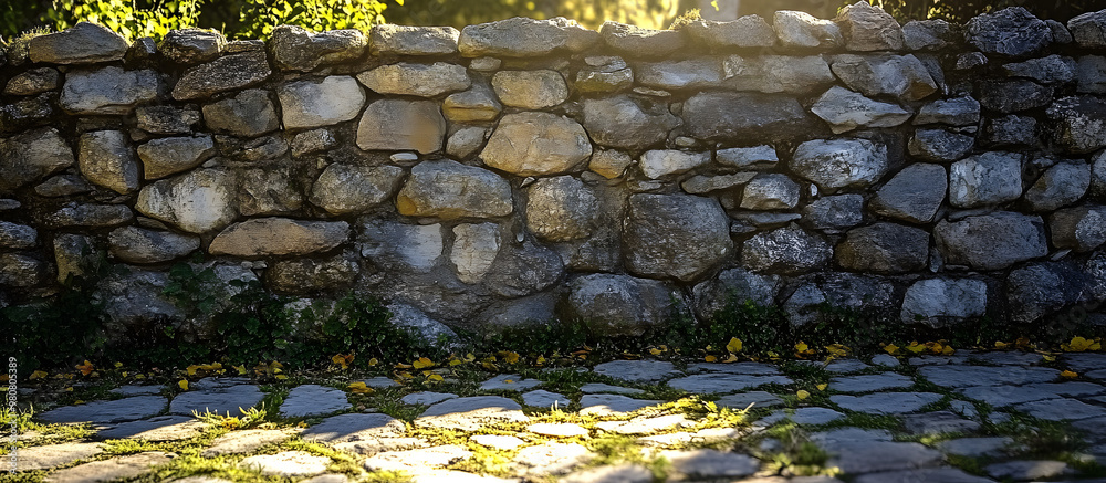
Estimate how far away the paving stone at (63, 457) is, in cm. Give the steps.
Endpoints: (15, 461), (102, 450)
Physical size ≈ 21.7 cm
Size in the image = √((102 - 15)² + (461 - 450)²) = 88 px
Focal length ≈ 740 px
Distance = focal length · physical size / size in the image = 740 · 21.7 / 88 = 182.5 cm
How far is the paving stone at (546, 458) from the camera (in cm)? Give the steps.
Endpoints: (513, 461), (591, 454)
Physical size ≈ 18.6 cm
Size in the image = √((591 - 513)² + (461 - 454)²) = 78 px
Distance = focal length · physical size / size in the image = 740 · 18.6 / 78 = 176.5 cm
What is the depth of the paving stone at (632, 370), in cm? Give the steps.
Endpoints: (593, 371), (680, 371)
Physical size ≈ 33.2 cm
Size in the image = 680 - 593 = 87 px
Distance = focal length · physical size / size in the image = 740 · 33.2 / 87 = 282.4 cm
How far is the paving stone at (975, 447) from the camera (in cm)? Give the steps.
Endpoints: (937, 445), (1010, 444)
Physical size ≈ 17.5 cm
Size in the image = √((1010 - 937)² + (445 - 444)²) = 73 px
Distance = focal length · physical size / size in the image = 740 · 17.5 / 73 = 177.4 cm
